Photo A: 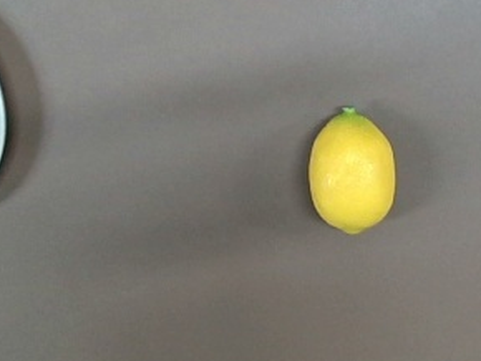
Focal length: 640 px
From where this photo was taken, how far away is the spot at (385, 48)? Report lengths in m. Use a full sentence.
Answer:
From the viewpoint of this photo, the spot at (385, 48) is 0.464 m away.
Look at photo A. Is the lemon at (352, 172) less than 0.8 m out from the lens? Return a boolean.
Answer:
True
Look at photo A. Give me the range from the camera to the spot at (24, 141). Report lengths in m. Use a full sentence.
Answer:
The spot at (24, 141) lies at roughly 0.539 m from the camera.
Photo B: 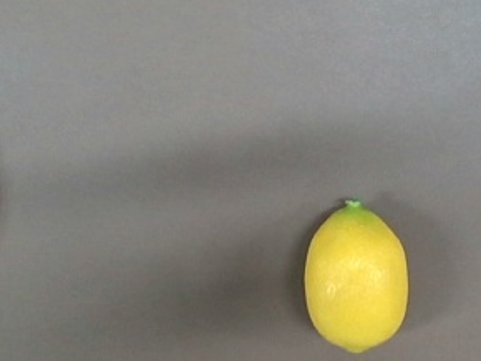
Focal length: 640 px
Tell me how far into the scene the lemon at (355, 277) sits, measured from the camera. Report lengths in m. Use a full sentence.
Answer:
From the viewpoint of this photo, the lemon at (355, 277) is 0.356 m away.
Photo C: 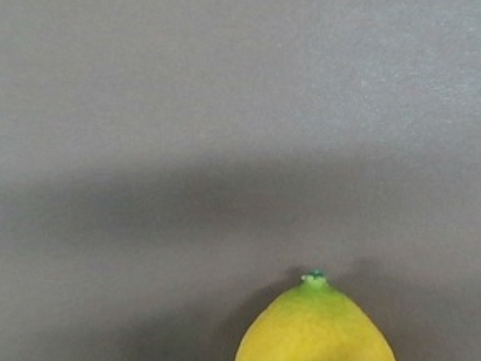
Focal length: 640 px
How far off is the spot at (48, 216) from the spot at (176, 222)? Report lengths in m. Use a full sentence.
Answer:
The spot at (176, 222) and the spot at (48, 216) are 0.053 m apart.
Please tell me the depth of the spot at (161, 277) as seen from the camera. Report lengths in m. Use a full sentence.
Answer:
The spot at (161, 277) appears at a camera distance of 0.265 m.
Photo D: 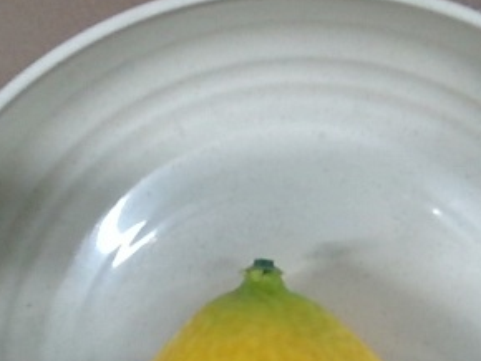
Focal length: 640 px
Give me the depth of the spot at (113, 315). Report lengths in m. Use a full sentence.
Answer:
By my estimate, the spot at (113, 315) is 0.159 m from the camera.
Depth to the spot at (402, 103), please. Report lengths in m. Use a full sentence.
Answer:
From the viewpoint of this photo, the spot at (402, 103) is 0.139 m away.
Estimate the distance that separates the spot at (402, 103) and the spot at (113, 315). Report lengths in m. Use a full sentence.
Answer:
The Euclidean distance from the spot at (402, 103) to the spot at (113, 315) measures 0.085 m.
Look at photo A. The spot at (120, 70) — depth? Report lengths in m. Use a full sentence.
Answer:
The spot at (120, 70) lies at roughly 0.507 m from the camera.
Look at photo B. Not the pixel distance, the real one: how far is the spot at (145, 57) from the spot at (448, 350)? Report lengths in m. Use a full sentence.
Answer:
Going straight from the spot at (145, 57) to the spot at (448, 350) covers 0.276 m.
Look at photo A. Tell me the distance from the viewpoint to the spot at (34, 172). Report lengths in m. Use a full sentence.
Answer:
The camera is separated from the spot at (34, 172) by 0.545 m.
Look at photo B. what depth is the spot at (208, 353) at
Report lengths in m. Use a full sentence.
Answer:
The z-distance from the camera to the spot at (208, 353) is 0.446 m.
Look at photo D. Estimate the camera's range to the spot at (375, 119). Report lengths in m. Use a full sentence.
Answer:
The depth of the spot at (375, 119) is 0.142 m.
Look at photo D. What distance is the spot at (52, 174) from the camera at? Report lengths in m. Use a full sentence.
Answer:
The spot at (52, 174) has a depth from the camera of 0.154 m.
